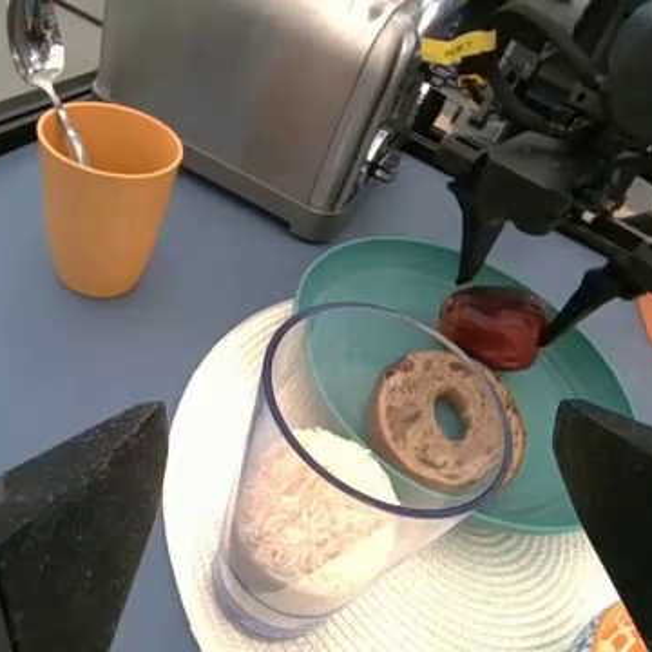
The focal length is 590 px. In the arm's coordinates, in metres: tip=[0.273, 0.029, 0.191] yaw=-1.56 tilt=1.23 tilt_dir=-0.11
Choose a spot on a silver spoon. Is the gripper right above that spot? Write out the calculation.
Silver spoon: pixel (46, 66)
Spot straight below the gripper: below the picture
Gap right in the picture ~ -0.140 m
Gap up in the picture ~ 0.267 m
Picture right, in the arm's axes = (cos(yaw), sin(yaw)) = (cos(-1.56), sin(-1.56)) = (0.011, -1.000)
Picture up, in the arm's axes = (-sin(yaw), cos(yaw)) = (1.000, 0.011)
Move = gap right * picture right + gap up * picture up = -0.140 * (0.011, -1.000) + 0.267 * (1.000, 0.011) = (0.265, 0.143) m
Target = tip + move = (0.273, 0.029) + (0.265, 0.143) = (0.538, 0.172) m
Length of the move = sqrt(0.265**2 + 0.143**2) = 0.301 m
Lined up (within 0.02 m)? 0.301 >= 0.02, so no
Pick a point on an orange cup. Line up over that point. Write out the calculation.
Orange cup: pixel (102, 196)
Spot straight below the gripper: below the picture
Gap right in the picture ~ -0.093 m
Gap up in the picture ~ 0.221 m
Picture right, in the arm's axes = (cos(yaw), sin(yaw)) = (cos(-1.56), sin(-1.56)) = (0.011, -1.000)
Picture up, in the arm's axes = (-sin(yaw), cos(yaw)) = (1.000, 0.011)
Move = gap right * picture right + gap up * picture up = -0.093 * (0.011, -1.000) + 0.221 * (1.000, 0.011) = (0.220, 0.095) m
Target = tip + move = (0.273, 0.029) + (0.220, 0.095) = (0.493, 0.124) m
Length of the move = sqrt(0.220**2 + 0.095**2) = 0.240 m
Lined up before moving (within 0.02 m)? 0.240 >= 0.02, so no
